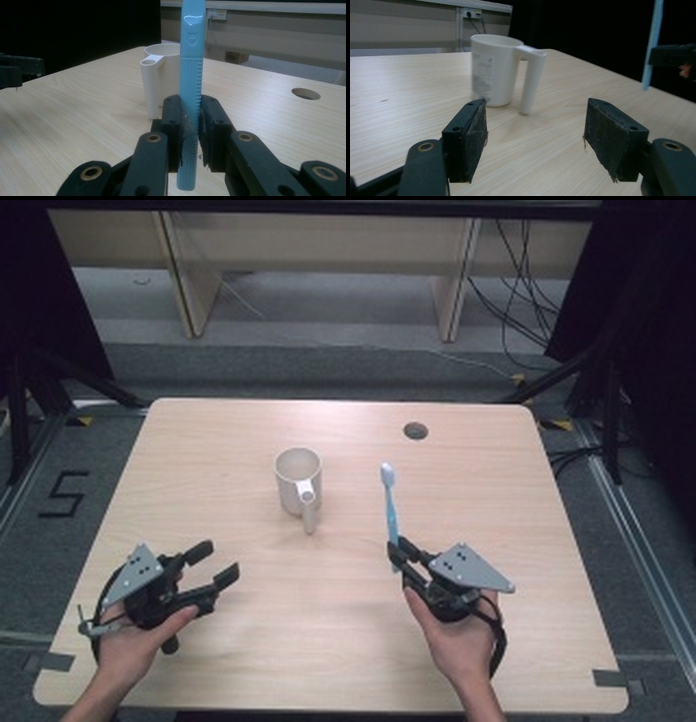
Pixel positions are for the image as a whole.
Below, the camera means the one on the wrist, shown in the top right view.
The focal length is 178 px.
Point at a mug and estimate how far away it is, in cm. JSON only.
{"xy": [499, 69], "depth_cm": 24.4}
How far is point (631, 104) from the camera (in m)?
0.388
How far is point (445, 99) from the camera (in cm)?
27.8
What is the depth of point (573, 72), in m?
0.517
